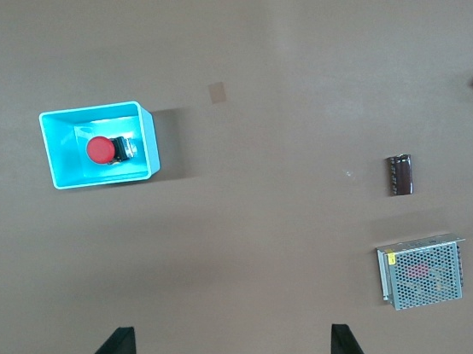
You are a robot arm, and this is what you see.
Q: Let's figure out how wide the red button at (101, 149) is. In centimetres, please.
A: 3.8 centimetres
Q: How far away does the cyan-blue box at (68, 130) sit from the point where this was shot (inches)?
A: 20.2 inches
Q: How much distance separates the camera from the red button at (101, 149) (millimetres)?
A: 459 millimetres
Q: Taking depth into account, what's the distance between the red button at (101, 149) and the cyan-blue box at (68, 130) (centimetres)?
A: 10.2 centimetres
